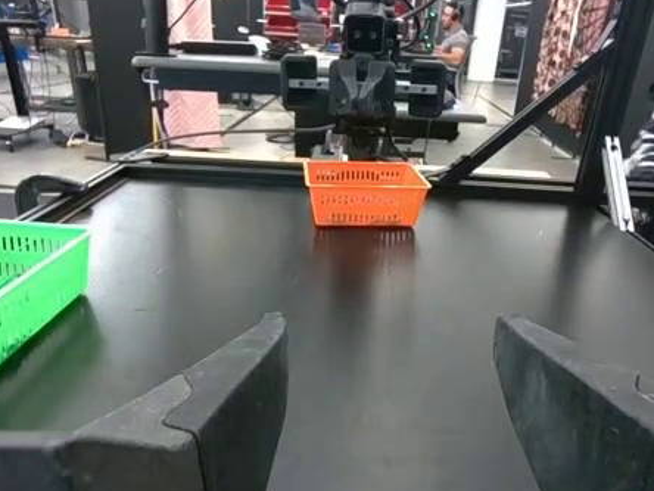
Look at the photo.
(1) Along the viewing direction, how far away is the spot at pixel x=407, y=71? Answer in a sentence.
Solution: The distance from the camera to the spot at pixel x=407, y=71 is 540 millimetres.
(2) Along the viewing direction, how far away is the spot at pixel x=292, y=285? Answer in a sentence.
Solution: The distance from the camera to the spot at pixel x=292, y=285 is 462 millimetres.
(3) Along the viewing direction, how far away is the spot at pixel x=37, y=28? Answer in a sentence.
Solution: The distance from the camera to the spot at pixel x=37, y=28 is 3408 millimetres.
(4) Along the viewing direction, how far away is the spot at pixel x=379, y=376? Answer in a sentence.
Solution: The distance from the camera to the spot at pixel x=379, y=376 is 343 millimetres.
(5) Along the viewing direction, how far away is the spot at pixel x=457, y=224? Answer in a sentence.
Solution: The distance from the camera to the spot at pixel x=457, y=224 is 610 millimetres.
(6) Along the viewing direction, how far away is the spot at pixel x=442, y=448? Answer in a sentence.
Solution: The distance from the camera to the spot at pixel x=442, y=448 is 285 millimetres.
